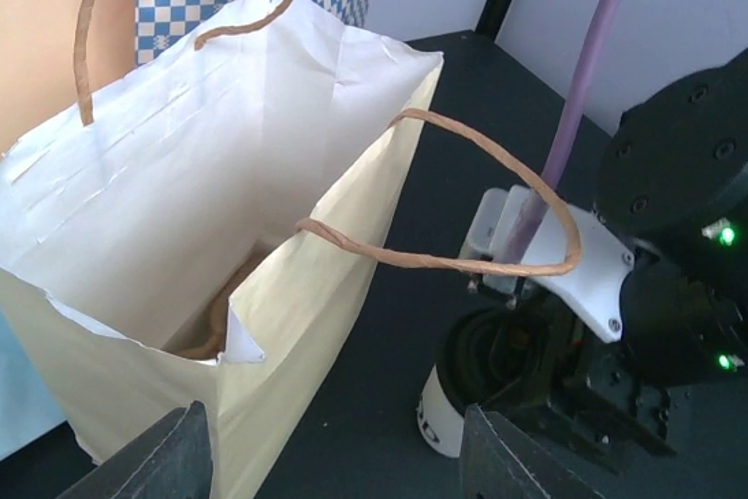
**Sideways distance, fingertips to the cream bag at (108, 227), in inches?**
Left by 4.6 inches.

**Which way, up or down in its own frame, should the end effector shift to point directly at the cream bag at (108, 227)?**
Down.

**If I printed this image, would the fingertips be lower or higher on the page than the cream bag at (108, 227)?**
Lower.

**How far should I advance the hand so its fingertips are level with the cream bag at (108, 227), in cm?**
17.5 centimetres.

